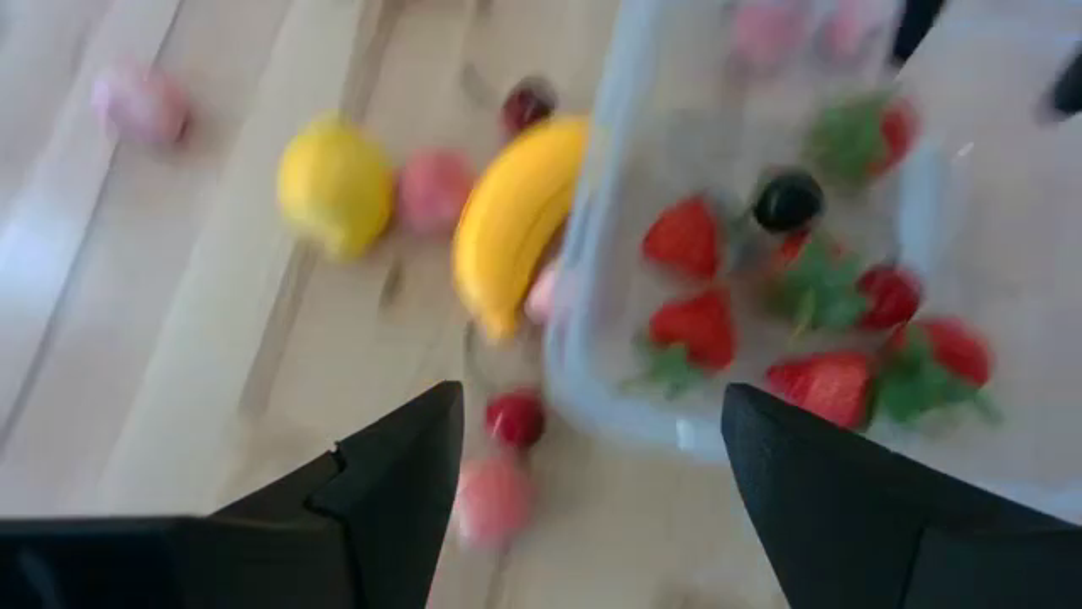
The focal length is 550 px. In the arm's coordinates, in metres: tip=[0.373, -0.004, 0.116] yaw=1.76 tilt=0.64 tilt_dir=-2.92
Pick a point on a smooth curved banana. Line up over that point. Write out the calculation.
Smooth curved banana: pixel (516, 210)
Where the gripper would land: (579, 440)
Gap right in the picture ≈ -0.023 m
Gap up in the picture ≈ 0.082 m
Picture right, in the arm's axes = (cos(yaw), sin(yaw)) = (cos(1.76), sin(1.76)) = (-0.188, 0.982)
Picture up, in the arm's axes = (-sin(yaw), cos(yaw)) = (-0.982, -0.188)
Move = gap right × picture right + gap up × picture up = -0.023 × (-0.188, 0.982) + 0.082 × (-0.982, -0.188) = (-0.076, -0.038) m
Goal = tip + move = (0.373, -0.004) + (-0.076, -0.038) = (0.297, -0.042) m
Length of the move = √((-0.076)² + (-0.038)²) = 0.085 m
Lined up before moving (within 0.02 m)? 0.085 ≥ 0.02, so no
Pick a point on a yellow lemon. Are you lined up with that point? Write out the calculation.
Yellow lemon: pixel (335, 176)
Where the gripper would land: (579, 440)
Gap right in the picture ≈ -0.090 m
Gap up in the picture ≈ 0.093 m
Picture right, in the arm's axes = (cos(yaw), sin(yaw)) = (cos(1.76), sin(1.76)) = (-0.188, 0.982)
Picture up, in the arm's axes = (-sin(yaw), cos(yaw)) = (-0.982, -0.188)
Move = gap right × picture right + gap up × picture up = -0.090 × (-0.188, 0.982) + 0.093 × (-0.982, -0.188) = (-0.074, -0.106) m
Goal = tip + move = (0.373, -0.004) + (-0.074, -0.106) = (0.299, -0.110) m
Length of the move = √((-0.074)² + (-0.106)²) = 0.129 m
Lined up (within 0.02 m)? 0.129 ≥ 0.02, so no
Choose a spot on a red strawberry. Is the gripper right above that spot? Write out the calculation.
Red strawberry: pixel (824, 379)
Where the gripper would land: (579, 440)
Gap right in the picture ≈ 0.083 m
Gap up in the picture ≈ 0.018 m
Picture right, in the arm's axes = (cos(yaw), sin(yaw)) = (cos(1.76), sin(1.76)) = (-0.188, 0.982)
Picture up, in the arm's axes = (-sin(yaw), cos(yaw)) = (-0.982, -0.188)
Move = gap right × picture right + gap up × picture up = 0.083 × (-0.188, 0.982) + 0.018 × (-0.982, -0.188) = (-0.033, 0.078) m
Goal = tip + move = (0.373, -0.004) + (-0.033, 0.078) = (0.340, 0.074) m
Length of the move = √((-0.033)² + 0.078²) = 0.085 m
Lined up (within 0.02 m)? 0.085 ≥ 0.02, so no
